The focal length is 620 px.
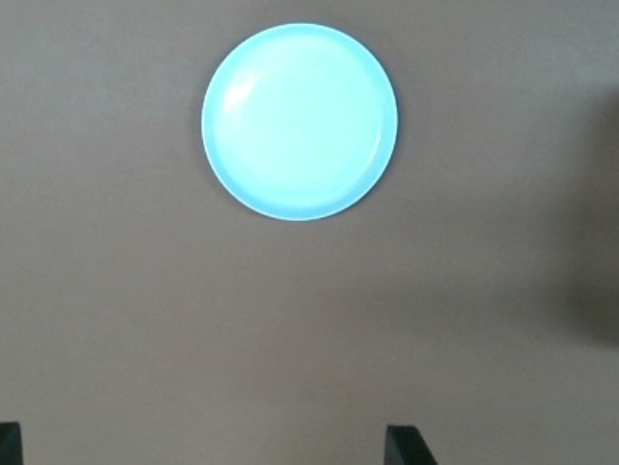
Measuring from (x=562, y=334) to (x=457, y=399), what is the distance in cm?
12.2

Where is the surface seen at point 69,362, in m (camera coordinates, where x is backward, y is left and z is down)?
(-0.640, 0.260, 0.141)

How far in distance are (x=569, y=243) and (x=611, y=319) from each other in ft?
0.292

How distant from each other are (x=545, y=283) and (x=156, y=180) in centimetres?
39.9

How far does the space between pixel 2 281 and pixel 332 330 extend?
0.353m

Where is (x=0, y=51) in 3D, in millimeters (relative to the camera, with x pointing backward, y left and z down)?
(-586, 311, -183)

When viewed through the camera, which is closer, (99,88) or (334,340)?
(99,88)

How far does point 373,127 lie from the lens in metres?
0.596

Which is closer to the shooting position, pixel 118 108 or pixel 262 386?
pixel 118 108

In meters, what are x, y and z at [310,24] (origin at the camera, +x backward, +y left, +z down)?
(-0.589, 0.000, -0.199)

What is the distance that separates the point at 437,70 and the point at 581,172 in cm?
16.9

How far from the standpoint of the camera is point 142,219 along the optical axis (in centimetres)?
61.6

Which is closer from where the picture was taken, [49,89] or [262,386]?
[49,89]

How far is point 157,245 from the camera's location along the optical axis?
62.1 cm

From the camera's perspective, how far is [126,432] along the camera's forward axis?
2.146 feet

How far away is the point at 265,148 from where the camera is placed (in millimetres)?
602

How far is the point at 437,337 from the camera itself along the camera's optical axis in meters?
0.640

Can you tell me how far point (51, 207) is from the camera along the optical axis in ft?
2.009

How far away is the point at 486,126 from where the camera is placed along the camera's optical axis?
60.7cm

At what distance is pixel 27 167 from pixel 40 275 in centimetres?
11.4

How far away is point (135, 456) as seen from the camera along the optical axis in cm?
65.9
